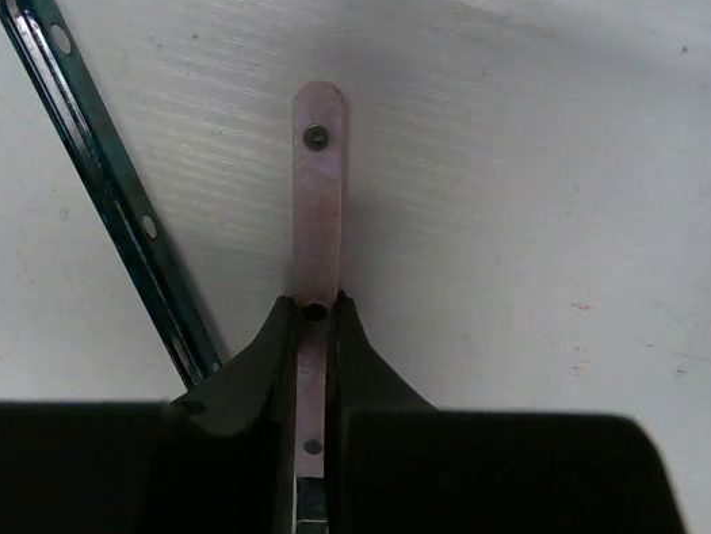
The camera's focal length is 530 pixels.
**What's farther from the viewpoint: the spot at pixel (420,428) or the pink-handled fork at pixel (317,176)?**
pink-handled fork at pixel (317,176)

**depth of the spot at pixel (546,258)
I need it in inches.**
5.6

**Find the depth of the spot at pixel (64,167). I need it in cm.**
13.0

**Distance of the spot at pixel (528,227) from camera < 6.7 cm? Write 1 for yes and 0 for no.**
0

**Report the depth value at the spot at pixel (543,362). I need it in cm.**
15.8

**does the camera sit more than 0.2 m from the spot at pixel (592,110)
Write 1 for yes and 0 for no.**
0

